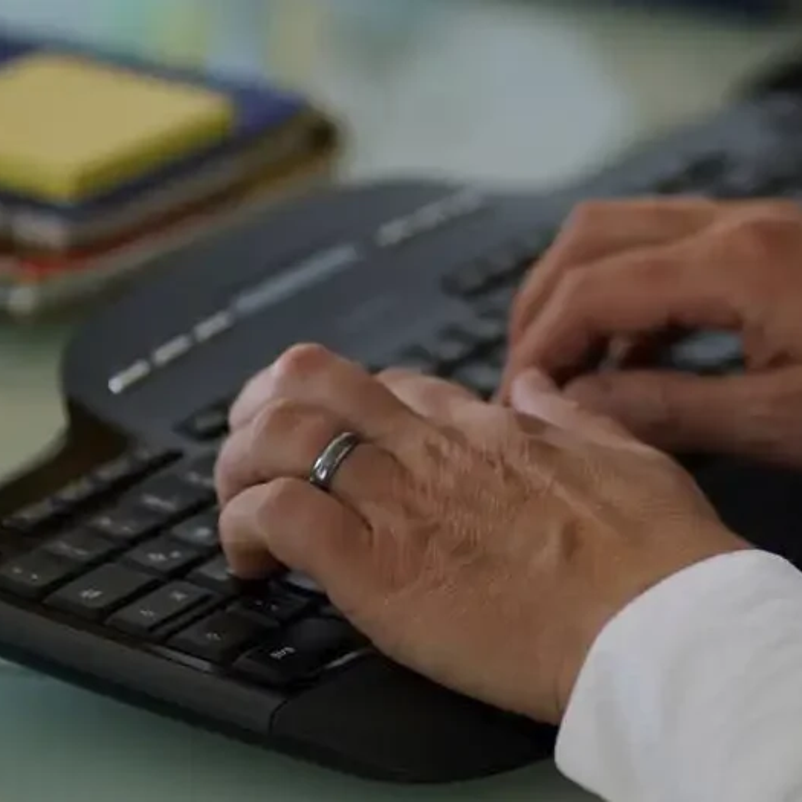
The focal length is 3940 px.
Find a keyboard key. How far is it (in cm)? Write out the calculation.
Position in the image: (300, 653)
Endpoints: (240, 672), (353, 630)
Size in the image = √((353 - 240)² + (672 - 630)²) = 121 px
True size ≈ 3.0 cm
Depth = focal length · true size / size in the image = 3940 · 3.0 / 121 = 97.7 cm
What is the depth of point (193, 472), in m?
1.06
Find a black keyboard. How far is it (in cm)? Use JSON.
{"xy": [439, 307], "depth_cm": 117.8}
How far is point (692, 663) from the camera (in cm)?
94.8
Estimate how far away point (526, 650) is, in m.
0.97
